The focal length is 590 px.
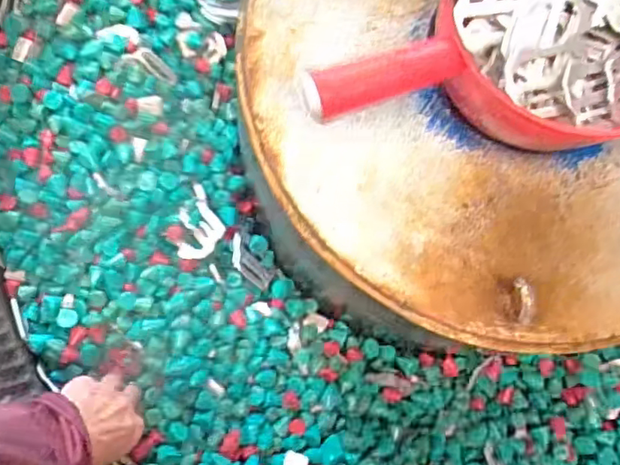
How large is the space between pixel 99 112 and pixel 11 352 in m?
0.239

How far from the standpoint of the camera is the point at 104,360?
0.545 metres

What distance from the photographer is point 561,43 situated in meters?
0.371

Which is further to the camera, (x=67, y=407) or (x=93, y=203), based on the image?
(x=93, y=203)

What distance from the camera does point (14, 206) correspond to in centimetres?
54.6

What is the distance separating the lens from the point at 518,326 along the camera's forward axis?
429 mm

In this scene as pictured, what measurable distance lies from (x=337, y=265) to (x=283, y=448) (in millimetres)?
209

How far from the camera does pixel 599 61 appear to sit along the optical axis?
378 mm

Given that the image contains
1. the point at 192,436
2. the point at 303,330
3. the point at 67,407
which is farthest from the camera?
the point at 303,330

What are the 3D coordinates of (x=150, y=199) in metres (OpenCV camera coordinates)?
(-0.153, -0.032, 0.558)

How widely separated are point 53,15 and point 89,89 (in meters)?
0.083

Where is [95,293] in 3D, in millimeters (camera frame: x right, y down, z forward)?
(-201, 57, 542)

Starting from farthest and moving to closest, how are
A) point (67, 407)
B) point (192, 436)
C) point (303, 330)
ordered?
point (303, 330)
point (192, 436)
point (67, 407)

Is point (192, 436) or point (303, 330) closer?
point (192, 436)

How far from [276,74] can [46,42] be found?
27.0cm

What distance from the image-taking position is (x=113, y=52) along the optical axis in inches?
22.23

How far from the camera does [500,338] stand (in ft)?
1.403

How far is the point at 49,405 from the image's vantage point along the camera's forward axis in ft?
1.266

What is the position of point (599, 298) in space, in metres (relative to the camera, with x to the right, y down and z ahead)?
(0.212, 0.049, 0.436)

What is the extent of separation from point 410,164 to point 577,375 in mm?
324

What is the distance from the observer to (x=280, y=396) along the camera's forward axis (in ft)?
1.843

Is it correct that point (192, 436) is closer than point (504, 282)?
No

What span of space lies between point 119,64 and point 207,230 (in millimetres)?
182
